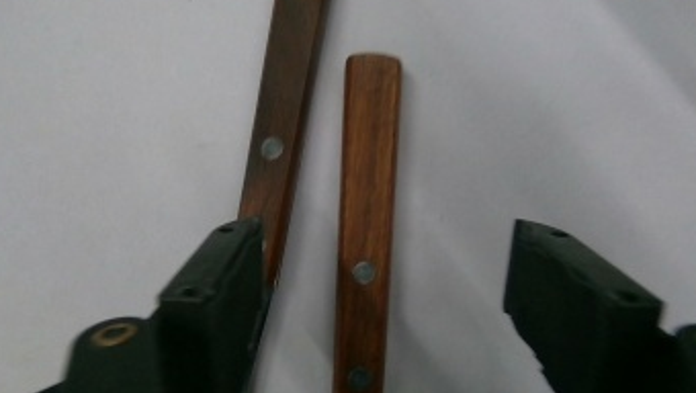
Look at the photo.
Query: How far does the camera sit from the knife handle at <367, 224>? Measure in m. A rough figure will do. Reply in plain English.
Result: From the lens, the knife handle at <367, 224> is about 0.12 m away.
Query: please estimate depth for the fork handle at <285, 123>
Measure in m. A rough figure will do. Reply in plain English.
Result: The fork handle at <285, 123> is at a depth of 0.12 m.
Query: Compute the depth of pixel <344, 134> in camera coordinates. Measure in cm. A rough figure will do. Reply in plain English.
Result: From the lens, pixel <344, 134> is about 12 cm away.
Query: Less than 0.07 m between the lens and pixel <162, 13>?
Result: no
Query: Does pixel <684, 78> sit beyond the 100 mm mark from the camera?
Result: yes
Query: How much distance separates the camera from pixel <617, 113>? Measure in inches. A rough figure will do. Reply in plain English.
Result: From the lens, pixel <617, 113> is about 5 in away.
